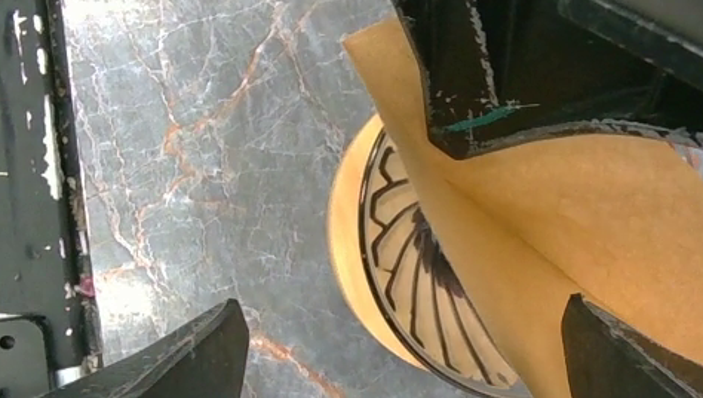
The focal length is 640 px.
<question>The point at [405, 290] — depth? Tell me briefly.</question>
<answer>Close to 19.8 cm.</answer>
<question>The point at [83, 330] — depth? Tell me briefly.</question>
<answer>Close to 30.6 cm.</answer>
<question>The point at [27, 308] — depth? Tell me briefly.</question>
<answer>Close to 30.0 cm.</answer>
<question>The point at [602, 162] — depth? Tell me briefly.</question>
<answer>Close to 15.2 cm.</answer>
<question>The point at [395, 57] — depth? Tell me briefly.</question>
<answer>Close to 16.2 cm.</answer>
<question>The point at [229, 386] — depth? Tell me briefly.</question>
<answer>Close to 13.4 cm.</answer>
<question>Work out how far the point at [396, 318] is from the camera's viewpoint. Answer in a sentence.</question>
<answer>It's 19.6 cm away.</answer>
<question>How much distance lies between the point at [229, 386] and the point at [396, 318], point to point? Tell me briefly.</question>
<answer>Roughly 7.3 cm.</answer>
